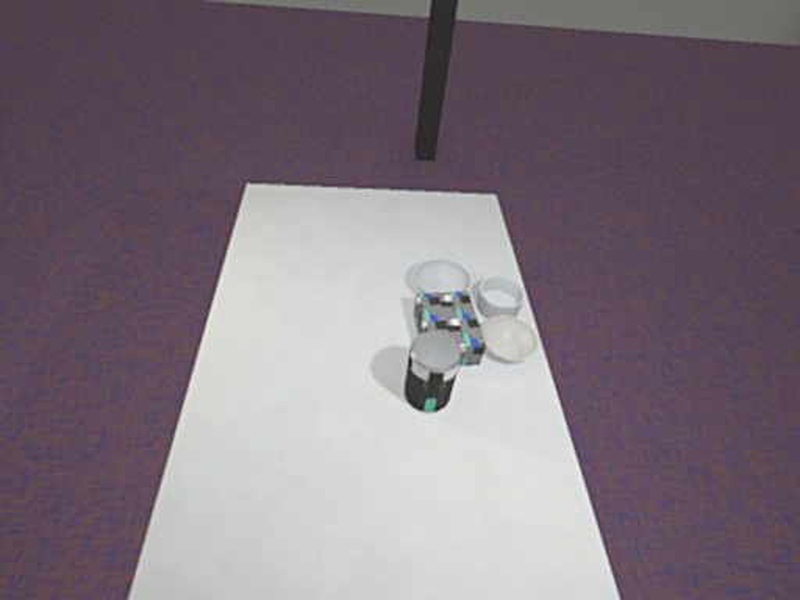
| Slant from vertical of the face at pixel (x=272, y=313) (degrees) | 90 |
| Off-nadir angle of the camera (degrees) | 45 |
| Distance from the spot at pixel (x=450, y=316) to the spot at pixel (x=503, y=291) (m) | 0.169 |
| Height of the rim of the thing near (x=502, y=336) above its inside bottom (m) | 0.029 |
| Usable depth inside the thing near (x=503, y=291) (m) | 0.034 |
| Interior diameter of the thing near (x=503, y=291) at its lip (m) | 0.075 |
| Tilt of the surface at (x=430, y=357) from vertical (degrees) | 89 |
